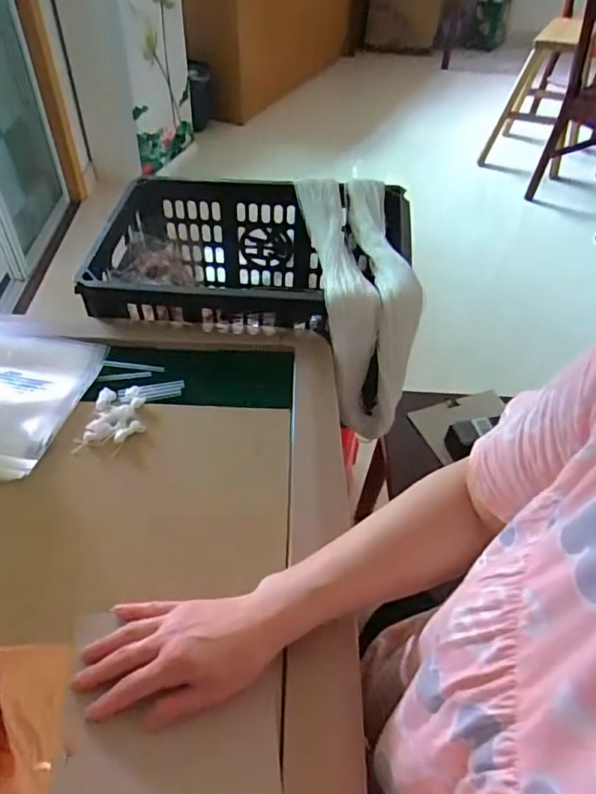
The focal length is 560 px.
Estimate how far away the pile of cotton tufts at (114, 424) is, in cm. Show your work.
Edges: (138, 386), (73, 453)
Physical size ≈ 10.5 cm
Size in pixels = √((138 − 73)² + (453 − 386)²) = 93 px
Distance from the camera = focal length × physical size ÷ size in pixels = 560 × 10.5 ÷ 93 = 63.2 cm
